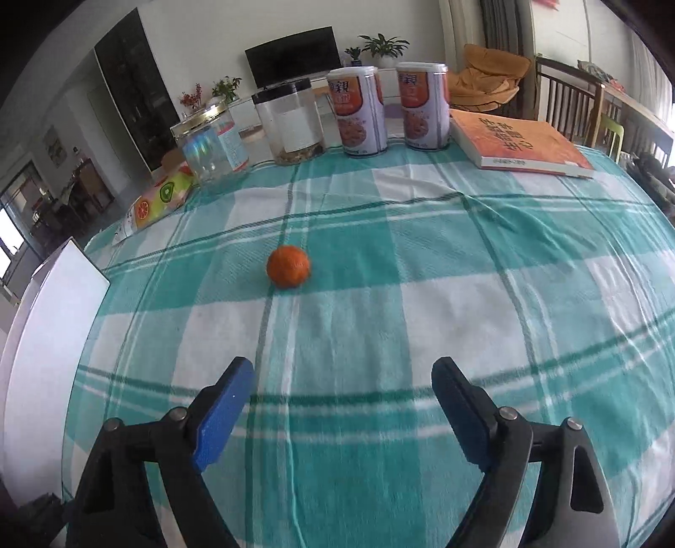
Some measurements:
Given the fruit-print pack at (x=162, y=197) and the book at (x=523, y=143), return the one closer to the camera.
book
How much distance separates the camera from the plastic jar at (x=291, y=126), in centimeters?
28.9
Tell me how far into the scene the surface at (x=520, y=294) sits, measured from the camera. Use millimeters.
152
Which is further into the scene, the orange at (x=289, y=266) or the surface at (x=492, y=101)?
surface at (x=492, y=101)
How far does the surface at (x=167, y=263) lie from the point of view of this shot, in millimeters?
259
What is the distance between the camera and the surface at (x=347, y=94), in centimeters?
24.1
